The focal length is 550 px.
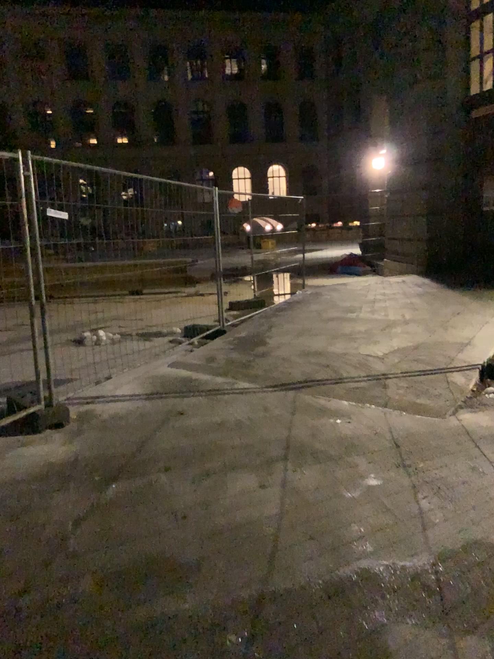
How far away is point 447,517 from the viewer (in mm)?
2660

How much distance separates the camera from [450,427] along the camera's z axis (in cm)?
379

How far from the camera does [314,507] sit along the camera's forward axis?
278cm

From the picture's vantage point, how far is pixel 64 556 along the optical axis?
242cm

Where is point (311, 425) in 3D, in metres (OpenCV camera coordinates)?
(0.47, 0.74, 3.97)

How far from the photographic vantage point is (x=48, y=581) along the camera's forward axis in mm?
2244

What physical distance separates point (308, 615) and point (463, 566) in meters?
0.72

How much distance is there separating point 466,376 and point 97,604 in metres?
3.80

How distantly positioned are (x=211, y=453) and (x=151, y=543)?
1.05 metres

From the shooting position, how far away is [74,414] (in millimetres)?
4250

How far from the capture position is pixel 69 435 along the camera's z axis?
3.84m

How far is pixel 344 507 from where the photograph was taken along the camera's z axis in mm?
2770

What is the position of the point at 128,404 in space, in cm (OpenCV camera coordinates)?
(-96, 67, 448)

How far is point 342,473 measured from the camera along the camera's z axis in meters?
3.15

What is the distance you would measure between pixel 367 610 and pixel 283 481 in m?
1.09

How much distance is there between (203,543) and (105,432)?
1629 millimetres

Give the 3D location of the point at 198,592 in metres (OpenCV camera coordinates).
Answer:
(-0.19, 1.06, 2.16)
